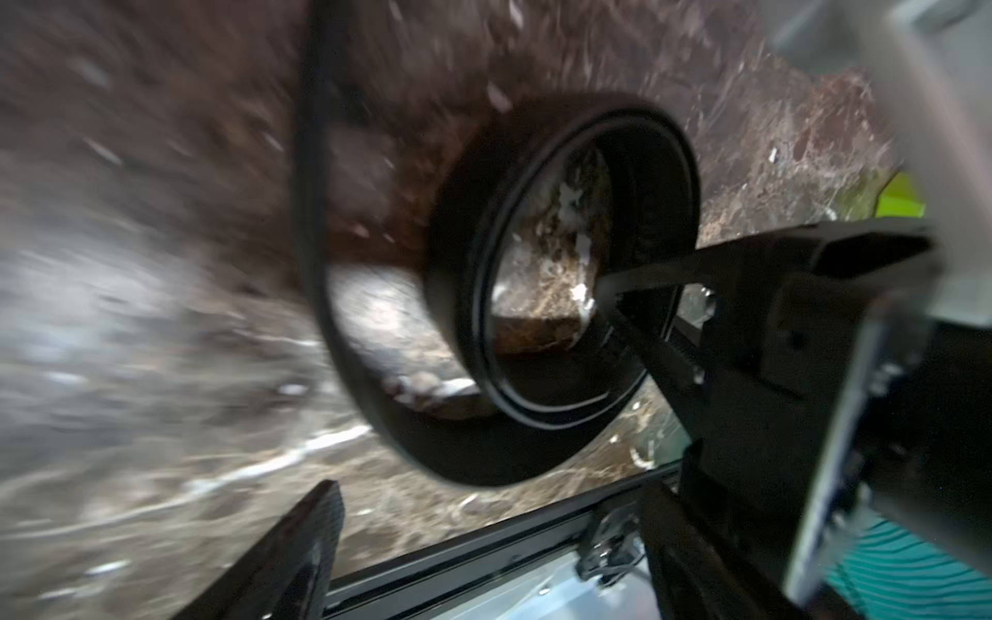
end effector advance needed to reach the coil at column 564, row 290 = 0.079 m
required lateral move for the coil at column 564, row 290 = Right
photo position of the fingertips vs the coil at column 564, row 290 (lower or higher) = Lower
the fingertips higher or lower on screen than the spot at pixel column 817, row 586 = Higher
